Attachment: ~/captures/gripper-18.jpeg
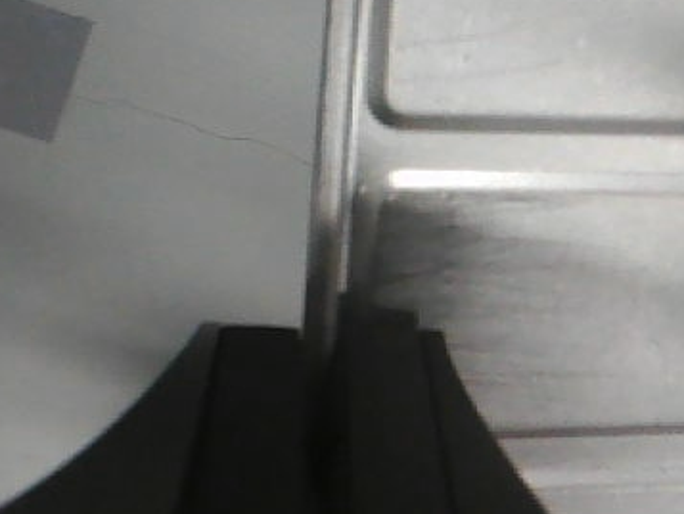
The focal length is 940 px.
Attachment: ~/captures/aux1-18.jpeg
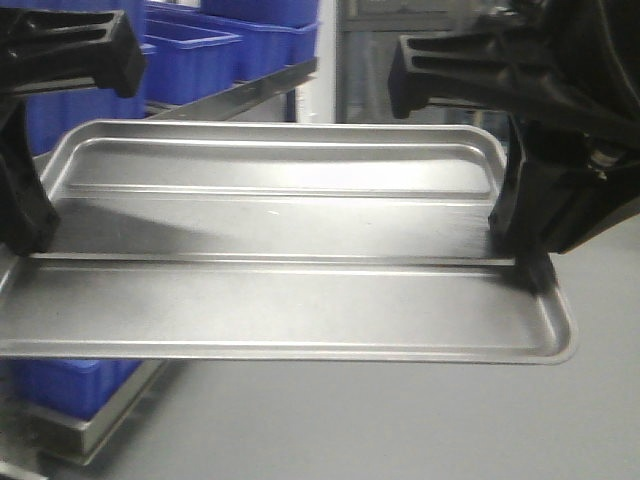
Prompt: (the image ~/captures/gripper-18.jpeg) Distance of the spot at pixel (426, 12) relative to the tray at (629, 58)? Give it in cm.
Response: 3.3cm

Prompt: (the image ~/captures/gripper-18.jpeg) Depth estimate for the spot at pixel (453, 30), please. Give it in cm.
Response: 13.5cm

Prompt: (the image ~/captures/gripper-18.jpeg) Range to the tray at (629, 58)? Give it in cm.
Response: 14.3cm

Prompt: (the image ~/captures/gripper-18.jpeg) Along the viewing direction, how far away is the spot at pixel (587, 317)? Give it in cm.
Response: 15.0cm

